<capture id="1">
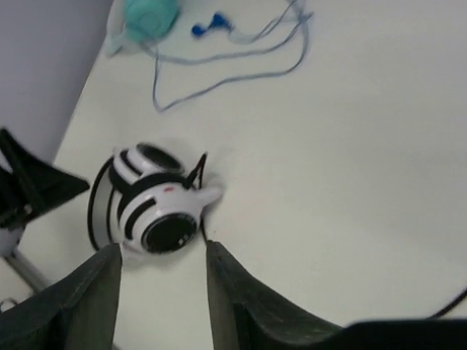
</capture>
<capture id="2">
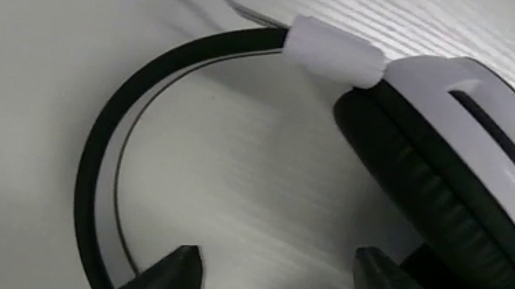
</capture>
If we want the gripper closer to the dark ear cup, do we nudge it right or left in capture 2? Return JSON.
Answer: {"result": "right"}
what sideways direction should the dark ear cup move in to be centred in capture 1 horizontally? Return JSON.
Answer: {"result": "right"}
